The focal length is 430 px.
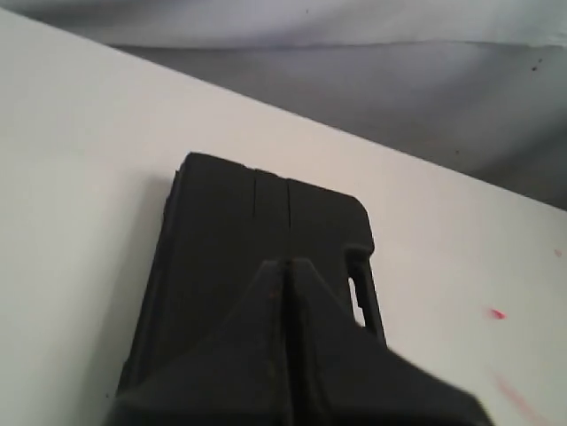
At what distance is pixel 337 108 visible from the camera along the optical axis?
935mm

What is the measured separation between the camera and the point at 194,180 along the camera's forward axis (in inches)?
15.84

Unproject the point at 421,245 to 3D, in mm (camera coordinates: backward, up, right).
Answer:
(-579, -69, 184)

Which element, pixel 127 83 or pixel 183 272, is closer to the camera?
pixel 183 272

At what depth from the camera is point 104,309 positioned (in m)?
0.352

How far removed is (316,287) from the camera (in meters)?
0.099

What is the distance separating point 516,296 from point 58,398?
55.4 cm

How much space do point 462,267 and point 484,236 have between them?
0.103 metres

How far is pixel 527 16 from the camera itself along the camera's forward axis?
2.619ft

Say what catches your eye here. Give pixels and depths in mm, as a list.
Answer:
- case (238, 232): 384 mm

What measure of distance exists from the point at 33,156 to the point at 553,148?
3.520ft

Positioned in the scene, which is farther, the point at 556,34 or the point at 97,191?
the point at 556,34

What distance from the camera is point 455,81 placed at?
89.8 cm

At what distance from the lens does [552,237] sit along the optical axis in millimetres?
745

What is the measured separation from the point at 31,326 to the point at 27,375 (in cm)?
3.6

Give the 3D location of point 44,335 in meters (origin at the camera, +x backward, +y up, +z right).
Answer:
(-0.322, -0.104, -0.173)

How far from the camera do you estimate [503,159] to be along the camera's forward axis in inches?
41.91

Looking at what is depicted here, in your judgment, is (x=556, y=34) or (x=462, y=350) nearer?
(x=462, y=350)
